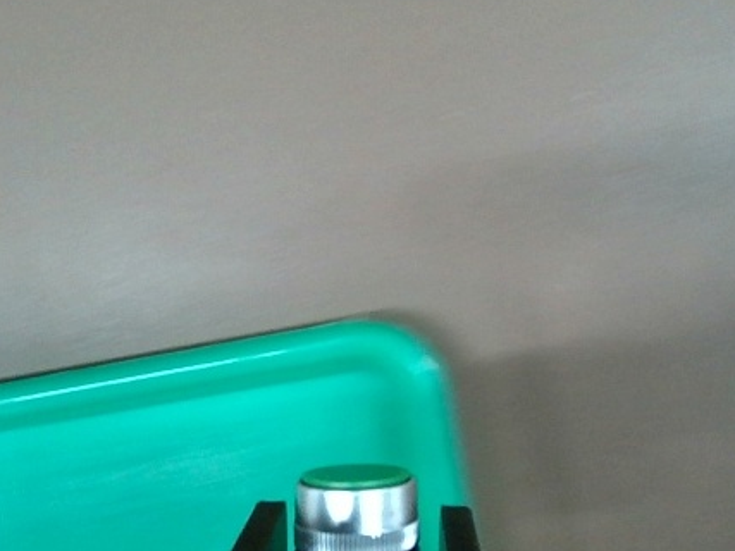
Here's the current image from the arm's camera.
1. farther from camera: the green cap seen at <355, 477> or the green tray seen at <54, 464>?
the green tray
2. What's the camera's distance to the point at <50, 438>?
26.1cm
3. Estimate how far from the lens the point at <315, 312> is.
25.3cm
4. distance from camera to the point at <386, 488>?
13.0cm
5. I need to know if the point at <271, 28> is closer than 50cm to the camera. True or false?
true
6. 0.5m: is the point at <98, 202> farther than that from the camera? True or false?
false
